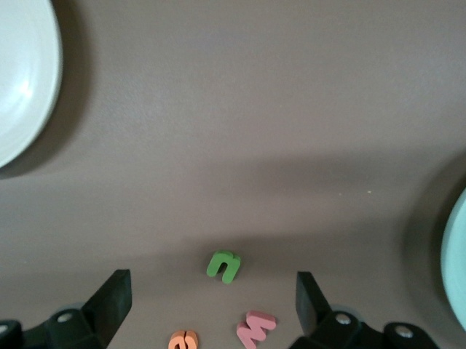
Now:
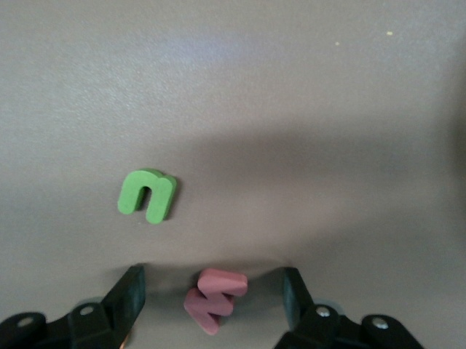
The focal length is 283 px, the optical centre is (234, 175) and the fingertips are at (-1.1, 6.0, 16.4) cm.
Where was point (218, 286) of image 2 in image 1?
[258, 321]
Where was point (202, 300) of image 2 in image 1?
[247, 330]
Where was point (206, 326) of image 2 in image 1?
[248, 346]
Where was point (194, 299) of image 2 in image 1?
[242, 329]
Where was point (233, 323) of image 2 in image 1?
[264, 345]
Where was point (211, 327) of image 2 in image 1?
[251, 347]
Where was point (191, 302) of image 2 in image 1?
[241, 330]
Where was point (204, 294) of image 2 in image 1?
[249, 326]
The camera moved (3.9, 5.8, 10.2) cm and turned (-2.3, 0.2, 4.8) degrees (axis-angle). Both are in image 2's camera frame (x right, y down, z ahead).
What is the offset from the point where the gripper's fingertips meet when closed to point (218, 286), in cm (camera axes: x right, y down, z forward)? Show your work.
Match in image 1: (258, 321)
Lens distortion: small
Corrected for the turn = (258, 321) rotated by (2.3, -0.2, -4.8) degrees = (268, 304)
Disparity in x = 268 - 218 = 50 px
Pixels from centre = 268 - 234 = 34 px
Depth = (focal length * move right - pixels from centre * move ahead) / disparity = (283 * 3.9 - 34 * 10.2) / 50 = (1103.7 - 346.8) / 50 = 756.9 / 50 = 15.1 cm
Right of the camera = (x - centre x) * depth / focal length = (218 - 234) * 15.1 / 283 = -0.9 cm
Down from the camera = (y - centre y) * depth / focal length = (286 - 175) * 15.1 / 283 = 5.9 cm
Offset = (right, down, depth) - fingertips = (-0.9, 5.9, 15.1) - (-1.1, 6.0, 16.4) = (0.2, -0.1, -1.3) cm
Between the fingers? yes
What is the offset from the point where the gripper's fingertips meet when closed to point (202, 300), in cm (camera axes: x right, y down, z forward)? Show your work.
Match in image 1: (247, 330)
Lens distortion: small
Corrected for the turn = (247, 330) rotated by (2.3, -0.2, -4.8) degrees = (258, 314)
Disparity in x = 258 - 202 = 56 px
Pixels from centre = 258 - 234 = 24 px
Depth = (focal length * move right - pixels from centre * move ahead) / disparity = (283 * 3.9 - 24 * 10.2) / 56 = (1103.7 - 244.8) / 56 = 858.9 / 56 = 15.3 cm
Right of the camera = (x - centre x) * depth / focal length = (202 - 234) * 15.3 / 283 = -1.7 cm
Down from the camera = (y - centre y) * depth / focal length = (300 - 175) * 15.3 / 283 = 6.8 cm
Offset = (right, down, depth) - fingertips = (-1.7, 6.8, 15.3) - (-1.1, 6.0, 16.4) = (-0.6, 0.8, -1.1) cm
Between the fingers? yes
